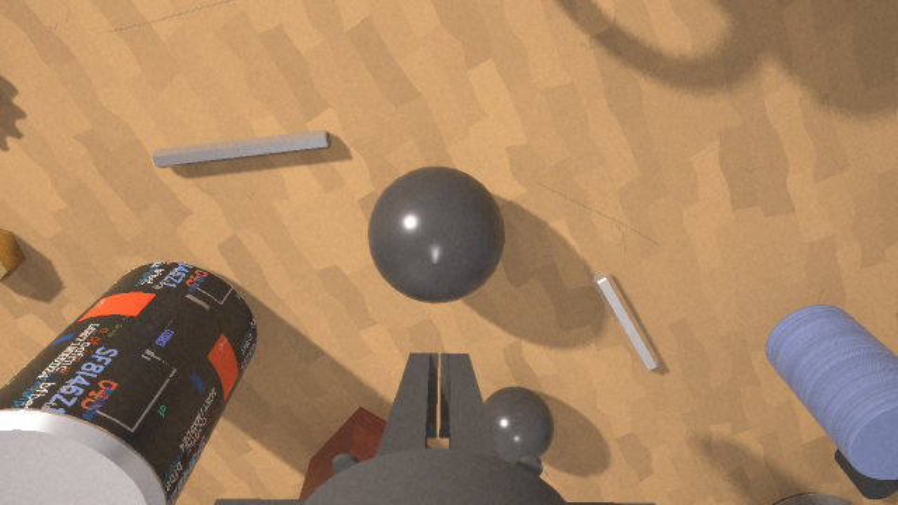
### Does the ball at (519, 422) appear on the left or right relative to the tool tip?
Right for the ball at (519, 422).

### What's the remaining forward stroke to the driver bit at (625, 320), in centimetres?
The driver bit at (625, 320): 9.8 cm.

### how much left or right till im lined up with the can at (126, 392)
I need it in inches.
I'd say 4.3 in left.

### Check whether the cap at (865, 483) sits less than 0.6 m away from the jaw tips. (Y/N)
Y

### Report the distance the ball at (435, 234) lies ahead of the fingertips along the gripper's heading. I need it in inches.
2.1 in in the pointing direction.

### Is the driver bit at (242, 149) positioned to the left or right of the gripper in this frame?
left

